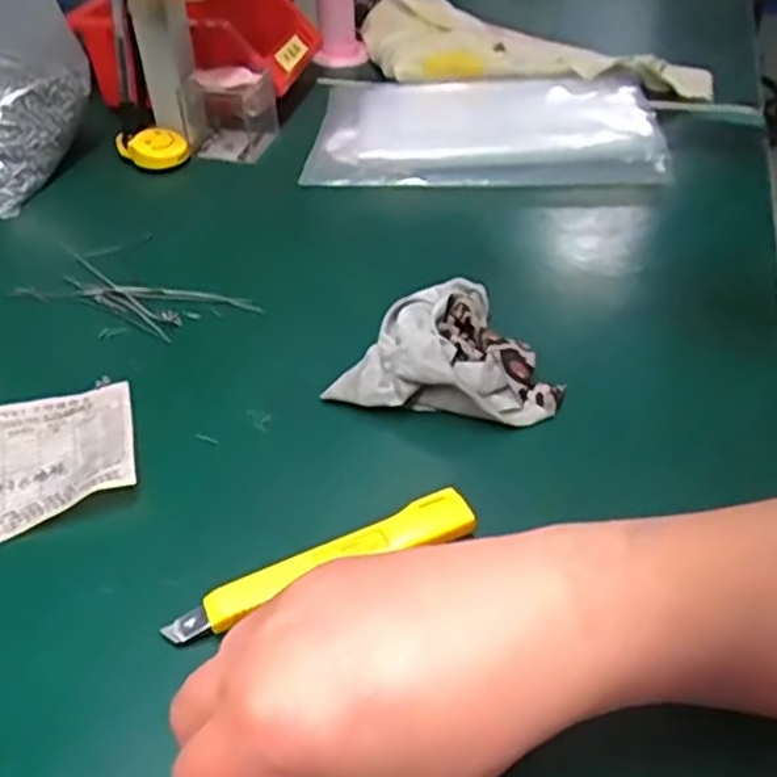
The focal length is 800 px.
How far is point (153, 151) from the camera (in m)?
0.610
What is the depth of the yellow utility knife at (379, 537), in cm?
32.5
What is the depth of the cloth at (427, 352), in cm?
42.1
